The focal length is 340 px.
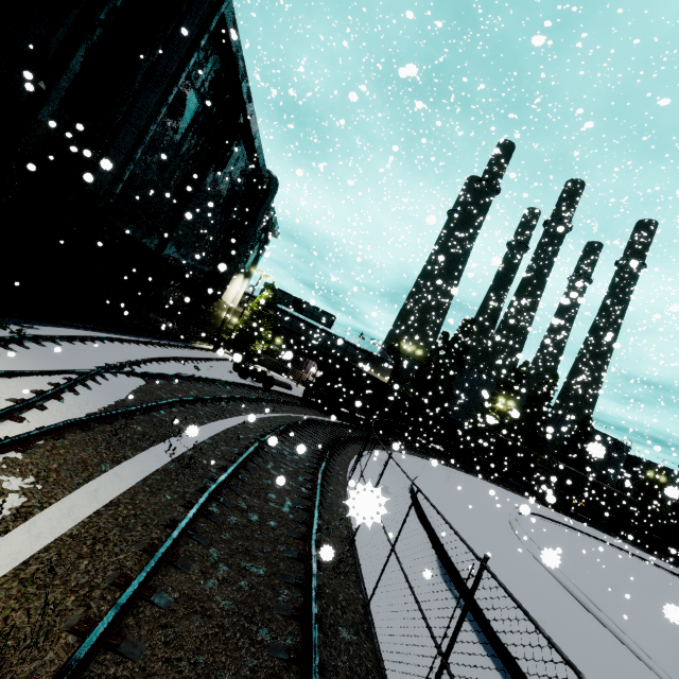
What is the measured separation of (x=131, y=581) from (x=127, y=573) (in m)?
0.10

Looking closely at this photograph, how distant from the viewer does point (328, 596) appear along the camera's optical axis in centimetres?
514

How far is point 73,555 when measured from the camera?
12.7ft

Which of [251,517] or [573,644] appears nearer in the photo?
[251,517]

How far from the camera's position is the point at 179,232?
20.5 meters

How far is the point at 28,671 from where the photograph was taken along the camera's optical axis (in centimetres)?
261

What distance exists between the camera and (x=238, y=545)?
5352 mm

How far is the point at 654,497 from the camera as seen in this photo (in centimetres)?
5306

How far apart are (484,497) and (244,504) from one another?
819 inches

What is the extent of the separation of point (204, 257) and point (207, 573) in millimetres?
25740

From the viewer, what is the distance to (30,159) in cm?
1030

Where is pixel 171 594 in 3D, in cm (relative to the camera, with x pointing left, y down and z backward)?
(193, 293, -389)

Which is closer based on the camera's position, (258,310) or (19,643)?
(19,643)

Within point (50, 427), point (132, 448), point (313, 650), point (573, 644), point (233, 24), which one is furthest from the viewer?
point (233, 24)

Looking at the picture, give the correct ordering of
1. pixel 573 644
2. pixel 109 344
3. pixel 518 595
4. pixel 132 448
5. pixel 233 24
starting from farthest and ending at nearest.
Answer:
pixel 233 24 > pixel 109 344 > pixel 518 595 > pixel 573 644 > pixel 132 448

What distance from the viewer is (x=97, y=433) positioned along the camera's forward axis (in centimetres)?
667

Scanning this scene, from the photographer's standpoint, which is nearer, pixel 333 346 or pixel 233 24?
pixel 233 24

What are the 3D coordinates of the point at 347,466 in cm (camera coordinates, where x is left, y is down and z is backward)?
(-33, 525, -1406)

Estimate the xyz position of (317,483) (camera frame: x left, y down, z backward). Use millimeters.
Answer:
(592, 3910, -9234)

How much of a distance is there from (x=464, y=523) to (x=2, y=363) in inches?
595

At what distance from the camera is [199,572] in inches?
175

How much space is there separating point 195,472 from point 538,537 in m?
20.5

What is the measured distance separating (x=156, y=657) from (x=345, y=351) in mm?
41183
